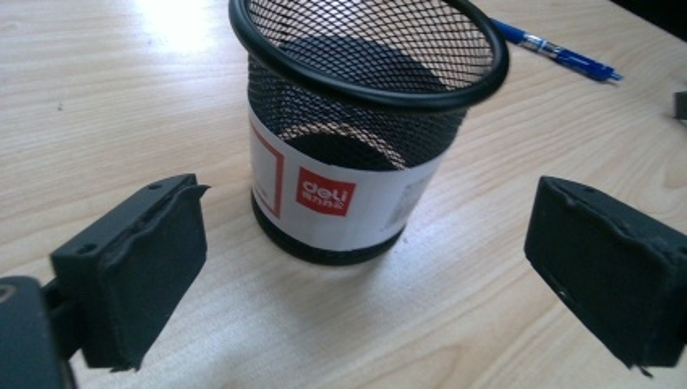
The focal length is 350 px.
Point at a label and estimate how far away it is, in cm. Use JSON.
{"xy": [339, 206], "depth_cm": 12.9}
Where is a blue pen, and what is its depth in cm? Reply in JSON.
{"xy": [600, 72], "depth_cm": 31.3}
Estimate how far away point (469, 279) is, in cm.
17.3
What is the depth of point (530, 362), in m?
0.153
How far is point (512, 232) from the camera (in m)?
0.196
